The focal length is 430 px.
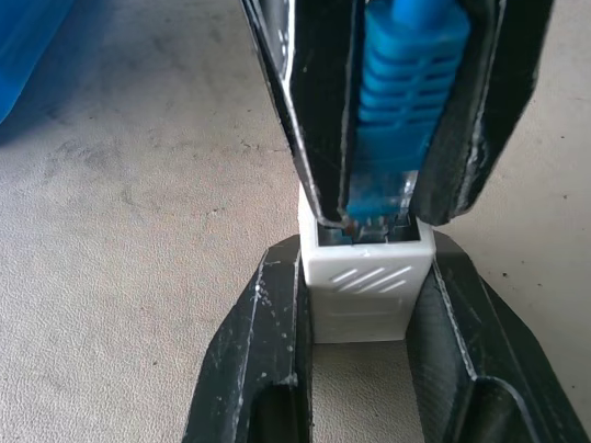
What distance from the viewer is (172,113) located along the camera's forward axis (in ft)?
0.438

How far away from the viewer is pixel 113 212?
0.376 ft

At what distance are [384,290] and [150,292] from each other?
54mm

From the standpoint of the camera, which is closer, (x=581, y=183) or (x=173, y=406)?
(x=173, y=406)

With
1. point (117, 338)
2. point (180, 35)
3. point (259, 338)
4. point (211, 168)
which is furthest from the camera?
point (180, 35)

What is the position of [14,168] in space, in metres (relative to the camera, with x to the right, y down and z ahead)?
(-0.079, -0.015, 0.125)

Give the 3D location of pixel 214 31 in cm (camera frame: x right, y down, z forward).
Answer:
(-2.9, -6.7, 15.4)

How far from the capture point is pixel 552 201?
109 millimetres

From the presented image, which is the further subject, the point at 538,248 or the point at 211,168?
the point at 211,168

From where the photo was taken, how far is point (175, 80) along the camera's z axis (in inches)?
5.58

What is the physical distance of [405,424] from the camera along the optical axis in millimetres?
79

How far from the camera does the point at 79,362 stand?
0.308ft

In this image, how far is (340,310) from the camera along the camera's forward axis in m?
0.087

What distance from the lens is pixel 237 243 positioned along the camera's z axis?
10.6 cm

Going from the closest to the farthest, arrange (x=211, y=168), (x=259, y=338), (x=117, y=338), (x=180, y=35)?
(x=259, y=338) → (x=117, y=338) → (x=211, y=168) → (x=180, y=35)

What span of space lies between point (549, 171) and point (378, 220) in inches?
2.82

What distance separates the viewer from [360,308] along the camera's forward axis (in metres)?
0.086

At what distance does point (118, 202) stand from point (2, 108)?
0.036 meters

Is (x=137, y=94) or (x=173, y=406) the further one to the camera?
(x=137, y=94)

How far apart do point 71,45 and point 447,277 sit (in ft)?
0.493

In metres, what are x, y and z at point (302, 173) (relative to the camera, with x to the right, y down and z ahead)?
(0.001, -0.007, 0.062)

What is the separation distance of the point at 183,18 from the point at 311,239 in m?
0.122

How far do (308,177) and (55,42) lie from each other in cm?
14.0
